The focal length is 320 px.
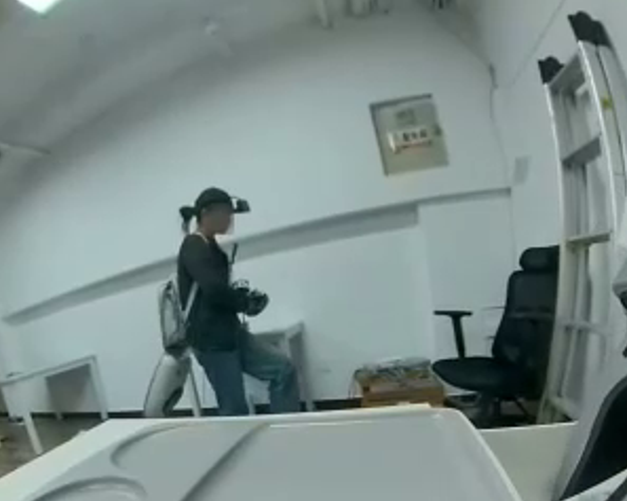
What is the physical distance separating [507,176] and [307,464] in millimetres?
2571

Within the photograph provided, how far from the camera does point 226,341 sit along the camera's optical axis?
1493mm

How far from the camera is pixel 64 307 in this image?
2.77m

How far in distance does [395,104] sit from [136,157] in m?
2.15

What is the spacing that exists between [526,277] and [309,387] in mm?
1748

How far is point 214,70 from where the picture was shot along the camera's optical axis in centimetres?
261.1

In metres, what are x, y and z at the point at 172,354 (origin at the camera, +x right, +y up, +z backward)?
(-0.712, -0.496, -1.440)

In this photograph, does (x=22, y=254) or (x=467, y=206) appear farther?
(x=22, y=254)

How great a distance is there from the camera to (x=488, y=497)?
93 mm

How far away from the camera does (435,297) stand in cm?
226.3

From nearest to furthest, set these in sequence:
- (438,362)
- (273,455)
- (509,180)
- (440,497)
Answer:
(440,497)
(273,455)
(438,362)
(509,180)

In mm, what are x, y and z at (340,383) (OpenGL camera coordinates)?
(243, -1034, -2387)

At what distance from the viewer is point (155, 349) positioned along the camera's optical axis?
2.59 meters

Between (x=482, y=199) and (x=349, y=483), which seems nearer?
(x=349, y=483)

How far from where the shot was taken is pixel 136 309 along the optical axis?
2.64 meters

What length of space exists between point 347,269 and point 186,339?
134.7cm

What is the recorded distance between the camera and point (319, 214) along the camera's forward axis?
7.906 ft

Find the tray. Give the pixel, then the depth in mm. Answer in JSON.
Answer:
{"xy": [298, 468], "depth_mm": 137}
